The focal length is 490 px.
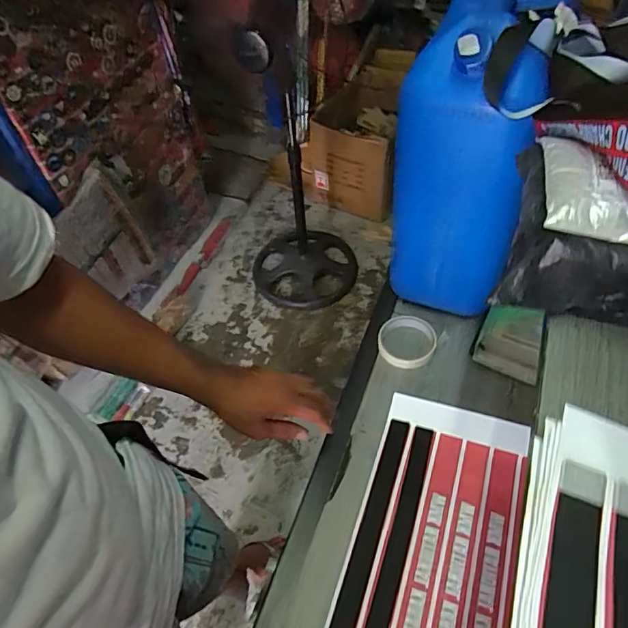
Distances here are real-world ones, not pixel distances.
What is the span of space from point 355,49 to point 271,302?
1.173m

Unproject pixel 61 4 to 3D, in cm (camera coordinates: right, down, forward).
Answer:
(-66.9, -81.8, 129.5)

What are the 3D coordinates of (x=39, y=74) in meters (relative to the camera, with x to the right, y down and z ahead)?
(-0.698, -0.609, 1.248)

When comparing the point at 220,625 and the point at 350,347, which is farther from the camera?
the point at 350,347

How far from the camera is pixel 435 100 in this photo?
54.4 cm

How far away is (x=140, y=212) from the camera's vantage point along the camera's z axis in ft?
5.827

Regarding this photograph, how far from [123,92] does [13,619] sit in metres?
1.574

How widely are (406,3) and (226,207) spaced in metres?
1.238

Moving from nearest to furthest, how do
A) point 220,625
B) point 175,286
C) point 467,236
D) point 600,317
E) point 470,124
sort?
point 600,317 < point 470,124 < point 467,236 < point 220,625 < point 175,286

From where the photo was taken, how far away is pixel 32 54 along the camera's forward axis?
1221 mm

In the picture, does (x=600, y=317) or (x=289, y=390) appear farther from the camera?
(x=289, y=390)

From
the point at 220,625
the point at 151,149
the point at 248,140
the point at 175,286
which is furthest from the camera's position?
the point at 248,140

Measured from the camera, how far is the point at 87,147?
4.694 ft

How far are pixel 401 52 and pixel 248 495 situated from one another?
2059 mm

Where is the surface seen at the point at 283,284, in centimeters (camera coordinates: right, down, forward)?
(-11.7, -11.5, 189.2)

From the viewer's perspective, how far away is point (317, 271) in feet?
6.224

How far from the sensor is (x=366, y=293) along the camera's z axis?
1891 millimetres

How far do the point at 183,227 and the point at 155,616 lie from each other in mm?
1680

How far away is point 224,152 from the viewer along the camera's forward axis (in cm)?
249.7

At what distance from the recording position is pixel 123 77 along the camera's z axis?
1.510 meters

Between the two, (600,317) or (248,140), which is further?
(248,140)

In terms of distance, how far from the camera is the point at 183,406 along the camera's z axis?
1594 mm

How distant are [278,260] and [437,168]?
1408mm
